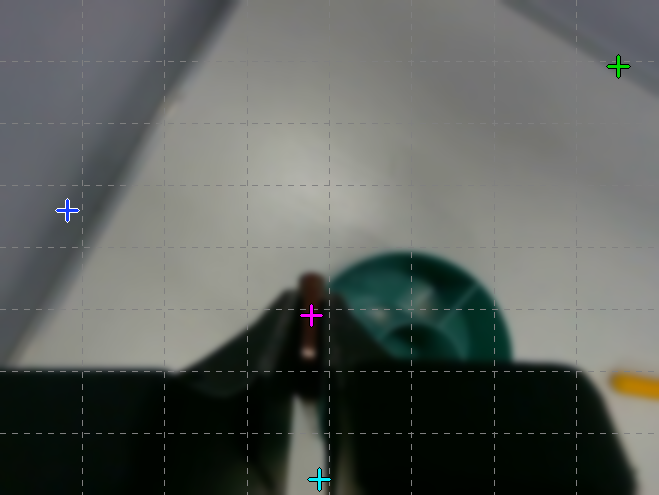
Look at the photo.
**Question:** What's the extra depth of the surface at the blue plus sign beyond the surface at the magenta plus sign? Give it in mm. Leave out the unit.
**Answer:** 225

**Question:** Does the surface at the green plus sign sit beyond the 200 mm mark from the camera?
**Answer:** yes

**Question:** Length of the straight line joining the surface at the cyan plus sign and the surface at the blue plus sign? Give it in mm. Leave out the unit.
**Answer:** 320

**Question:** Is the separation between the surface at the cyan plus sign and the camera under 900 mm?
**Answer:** yes

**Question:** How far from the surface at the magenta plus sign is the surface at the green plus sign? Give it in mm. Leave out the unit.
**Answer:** 435

